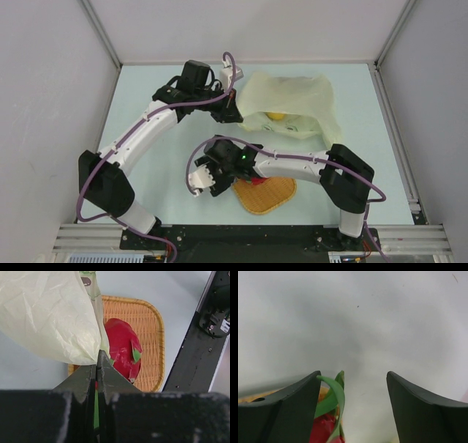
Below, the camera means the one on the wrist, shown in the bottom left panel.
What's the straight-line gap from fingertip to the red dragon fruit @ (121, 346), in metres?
0.156 metres
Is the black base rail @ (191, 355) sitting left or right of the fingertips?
Right
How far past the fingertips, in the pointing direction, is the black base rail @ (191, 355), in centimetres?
17.8 centimetres
